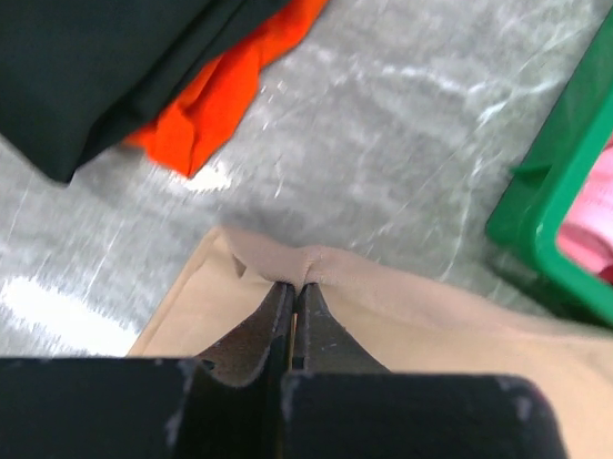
Estimate the camera's range to point (x=97, y=228). Answer in millimeters. Just the number.
=> 208
What's the distance from my viewpoint to point (x=261, y=145), in millimeters? Just the number.
=> 221
Distance of point (x=572, y=215) from the lens, in millimeters? Just the number.
=> 211
What's the camera's distance to point (x=588, y=57), in millimeters? Just the number.
=> 251
How long would a straight line from point (x=261, y=145) to point (x=343, y=194) be, in millimeters? Just the number.
=> 50
